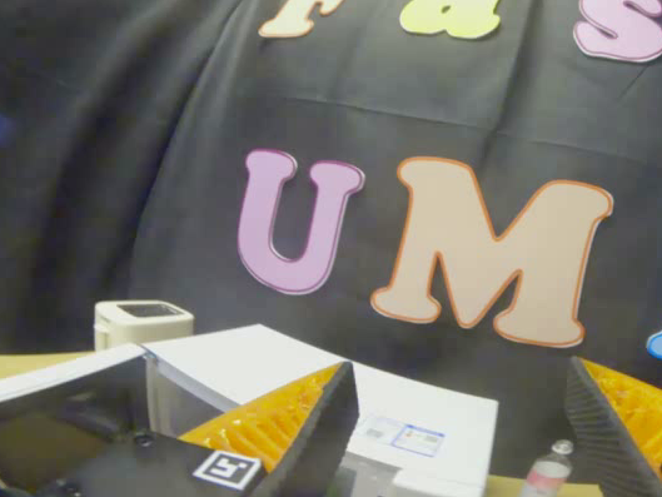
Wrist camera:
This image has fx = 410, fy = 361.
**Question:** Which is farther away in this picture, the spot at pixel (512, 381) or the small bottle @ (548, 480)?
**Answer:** spot at pixel (512, 381)

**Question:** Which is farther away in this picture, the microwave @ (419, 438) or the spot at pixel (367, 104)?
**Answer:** spot at pixel (367, 104)

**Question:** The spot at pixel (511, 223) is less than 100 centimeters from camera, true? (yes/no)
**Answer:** yes

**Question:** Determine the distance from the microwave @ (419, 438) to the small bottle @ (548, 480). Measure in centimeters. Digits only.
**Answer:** 28.1

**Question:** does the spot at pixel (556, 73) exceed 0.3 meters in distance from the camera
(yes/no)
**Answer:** yes

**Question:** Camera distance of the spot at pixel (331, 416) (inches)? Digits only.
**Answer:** 5.0

